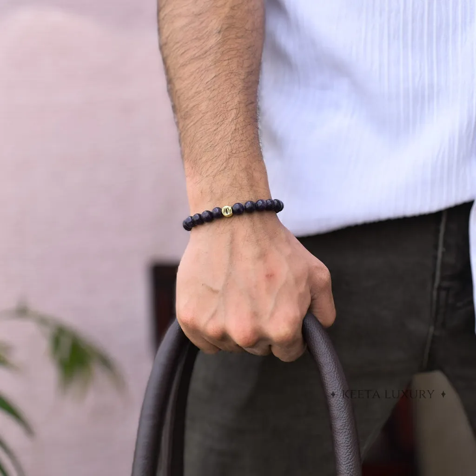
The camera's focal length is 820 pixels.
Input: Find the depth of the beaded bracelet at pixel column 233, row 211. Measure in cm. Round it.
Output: Approximately 58 cm.
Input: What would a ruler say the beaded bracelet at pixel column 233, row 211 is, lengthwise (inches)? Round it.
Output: close to 3 in
